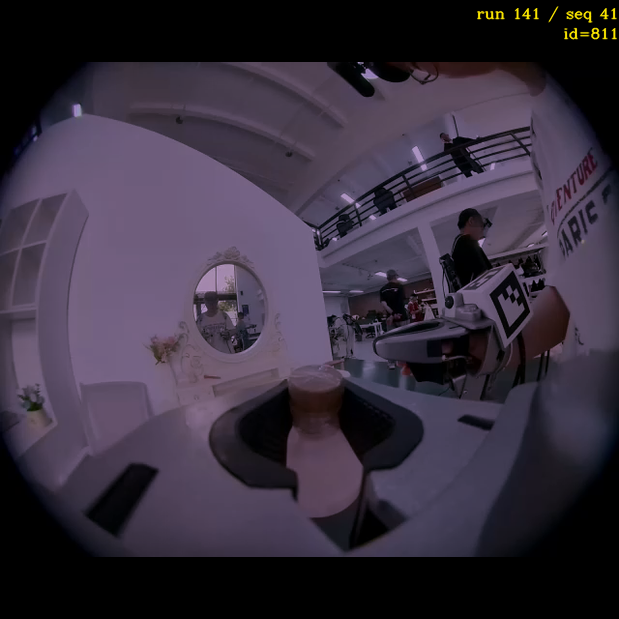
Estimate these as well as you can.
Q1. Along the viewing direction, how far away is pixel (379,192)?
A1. 2.79 meters.

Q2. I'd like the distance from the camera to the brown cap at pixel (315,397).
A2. 0.07 meters.

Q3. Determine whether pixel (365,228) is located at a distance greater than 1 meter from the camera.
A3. Yes.

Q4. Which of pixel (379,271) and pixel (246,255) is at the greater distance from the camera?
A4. Pixel (379,271).

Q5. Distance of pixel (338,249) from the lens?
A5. 3.59 meters.

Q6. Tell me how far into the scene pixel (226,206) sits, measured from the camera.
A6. 0.86 meters.

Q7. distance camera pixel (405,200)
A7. 2.41 meters.

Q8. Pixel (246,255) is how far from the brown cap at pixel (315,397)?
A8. 1.03 meters.

